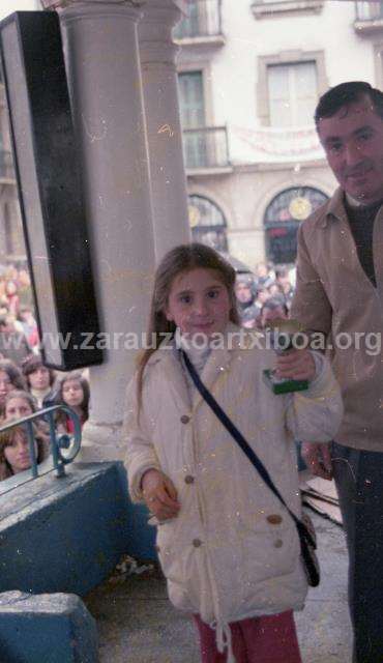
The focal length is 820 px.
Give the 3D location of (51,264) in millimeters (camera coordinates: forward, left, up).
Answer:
(3623, 621, 296)

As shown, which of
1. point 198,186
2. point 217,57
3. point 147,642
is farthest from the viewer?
point 198,186

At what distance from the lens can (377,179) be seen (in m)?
2.10

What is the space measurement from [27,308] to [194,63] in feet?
15.9

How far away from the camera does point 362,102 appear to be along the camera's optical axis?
6.91ft

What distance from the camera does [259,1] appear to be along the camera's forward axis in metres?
10.2

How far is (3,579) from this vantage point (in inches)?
116

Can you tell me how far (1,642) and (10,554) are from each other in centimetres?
125

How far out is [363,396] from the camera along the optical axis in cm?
216

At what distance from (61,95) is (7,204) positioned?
46.2ft

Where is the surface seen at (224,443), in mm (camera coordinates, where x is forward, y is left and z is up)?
(1970, -79, -270)

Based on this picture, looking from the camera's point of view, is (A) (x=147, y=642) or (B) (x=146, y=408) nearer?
(B) (x=146, y=408)

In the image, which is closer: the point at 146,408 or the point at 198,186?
the point at 146,408

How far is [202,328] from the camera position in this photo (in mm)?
2041

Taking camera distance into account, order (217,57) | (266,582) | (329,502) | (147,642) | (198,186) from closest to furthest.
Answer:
(266,582) < (147,642) < (329,502) < (217,57) < (198,186)

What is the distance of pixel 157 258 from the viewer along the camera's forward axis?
4805 mm

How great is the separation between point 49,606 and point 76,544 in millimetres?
1704

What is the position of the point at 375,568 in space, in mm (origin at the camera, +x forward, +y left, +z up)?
(2229, -500, -644)

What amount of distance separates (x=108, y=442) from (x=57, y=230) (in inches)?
39.8

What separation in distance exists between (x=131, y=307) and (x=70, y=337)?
316 millimetres

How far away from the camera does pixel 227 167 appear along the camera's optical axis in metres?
14.4

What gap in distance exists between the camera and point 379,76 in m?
8.38

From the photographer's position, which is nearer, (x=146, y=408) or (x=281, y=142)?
(x=146, y=408)
